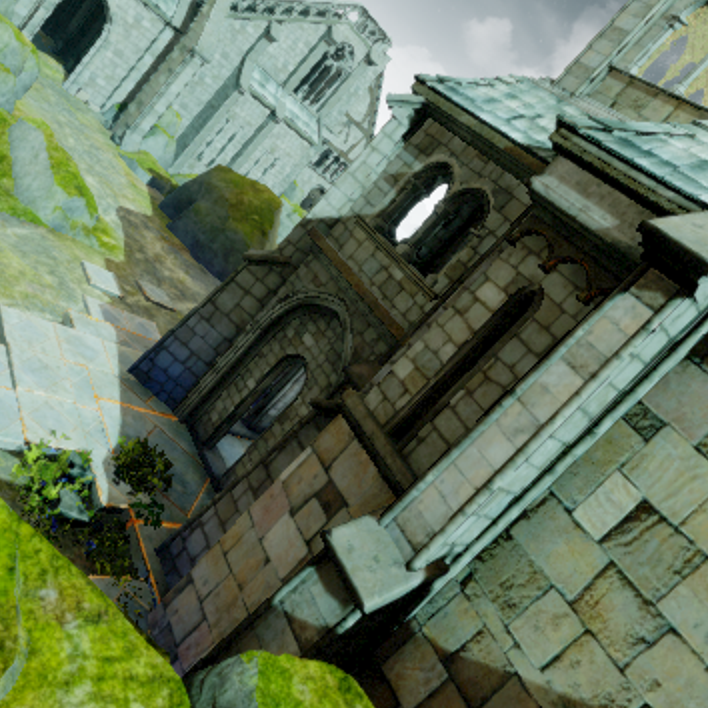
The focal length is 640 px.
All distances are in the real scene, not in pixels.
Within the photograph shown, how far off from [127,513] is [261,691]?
779cm

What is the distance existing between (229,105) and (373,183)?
981 inches

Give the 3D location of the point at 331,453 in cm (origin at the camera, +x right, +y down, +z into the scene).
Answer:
(-31, 119, 842)

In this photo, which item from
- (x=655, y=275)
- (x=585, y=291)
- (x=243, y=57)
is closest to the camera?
(x=655, y=275)

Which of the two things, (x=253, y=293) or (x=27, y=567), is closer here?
(x=27, y=567)

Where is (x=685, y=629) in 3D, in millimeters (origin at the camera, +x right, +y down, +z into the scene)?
(2742, 2226, 5942)

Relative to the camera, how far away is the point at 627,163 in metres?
6.81

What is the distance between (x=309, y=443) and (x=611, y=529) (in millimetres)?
4174

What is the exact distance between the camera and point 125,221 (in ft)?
70.2

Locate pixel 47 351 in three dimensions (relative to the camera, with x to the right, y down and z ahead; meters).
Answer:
(-5.83, -0.10, 11.95)

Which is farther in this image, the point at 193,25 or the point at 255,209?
the point at 193,25

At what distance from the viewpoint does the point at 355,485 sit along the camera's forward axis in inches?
319

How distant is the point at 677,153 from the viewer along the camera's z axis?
6963 mm

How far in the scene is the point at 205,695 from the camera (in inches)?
141

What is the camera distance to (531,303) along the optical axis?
25.2 feet

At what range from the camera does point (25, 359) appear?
11232 millimetres

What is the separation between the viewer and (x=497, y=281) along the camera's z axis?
777cm

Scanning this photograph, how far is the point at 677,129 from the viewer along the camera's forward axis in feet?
23.9

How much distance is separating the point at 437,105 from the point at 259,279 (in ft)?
16.0

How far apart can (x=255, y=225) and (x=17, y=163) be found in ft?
32.3

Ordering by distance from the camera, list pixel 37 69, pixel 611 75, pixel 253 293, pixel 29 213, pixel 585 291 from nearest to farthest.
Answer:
pixel 585 291, pixel 611 75, pixel 253 293, pixel 29 213, pixel 37 69

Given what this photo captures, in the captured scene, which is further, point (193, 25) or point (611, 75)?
point (193, 25)

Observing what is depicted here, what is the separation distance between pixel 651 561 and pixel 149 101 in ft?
92.6
